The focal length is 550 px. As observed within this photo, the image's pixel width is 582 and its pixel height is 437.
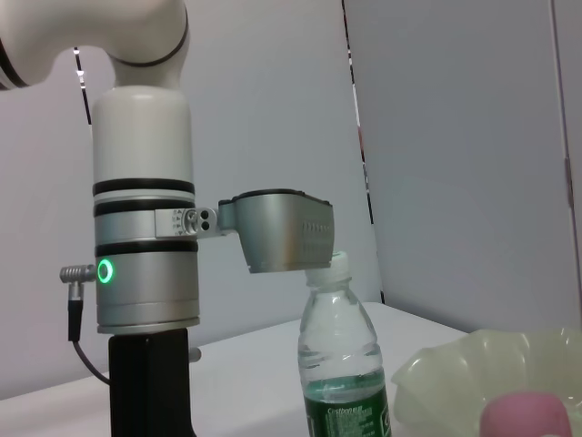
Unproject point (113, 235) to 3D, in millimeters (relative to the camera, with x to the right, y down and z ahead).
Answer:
(-101, 9, 305)

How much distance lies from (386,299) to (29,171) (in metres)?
0.566

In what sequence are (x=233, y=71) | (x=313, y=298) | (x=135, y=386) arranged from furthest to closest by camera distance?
(x=233, y=71)
(x=313, y=298)
(x=135, y=386)

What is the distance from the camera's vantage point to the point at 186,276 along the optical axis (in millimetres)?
315

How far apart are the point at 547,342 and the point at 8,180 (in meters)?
0.659

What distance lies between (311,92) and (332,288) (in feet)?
1.764

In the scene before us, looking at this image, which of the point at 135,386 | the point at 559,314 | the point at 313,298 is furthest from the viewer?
the point at 559,314

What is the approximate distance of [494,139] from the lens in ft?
2.013

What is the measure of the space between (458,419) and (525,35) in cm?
36.9

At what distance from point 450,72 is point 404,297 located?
0.357 meters

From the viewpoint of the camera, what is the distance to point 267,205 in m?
0.310

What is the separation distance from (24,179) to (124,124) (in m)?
0.488

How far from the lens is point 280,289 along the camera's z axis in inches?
33.96

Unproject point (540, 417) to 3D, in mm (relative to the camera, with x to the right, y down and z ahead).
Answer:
(170, 138, 388)

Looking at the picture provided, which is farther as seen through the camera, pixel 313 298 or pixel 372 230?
pixel 372 230

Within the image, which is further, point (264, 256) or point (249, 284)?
point (249, 284)

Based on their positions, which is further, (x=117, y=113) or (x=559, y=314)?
(x=559, y=314)

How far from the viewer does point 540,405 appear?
39.6 centimetres

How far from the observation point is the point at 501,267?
0.641 meters

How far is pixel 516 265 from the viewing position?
619 millimetres

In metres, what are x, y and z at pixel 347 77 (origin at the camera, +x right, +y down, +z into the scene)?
(0.080, -0.225, 0.878)

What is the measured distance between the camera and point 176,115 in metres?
0.326

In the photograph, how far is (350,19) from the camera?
2.798 feet
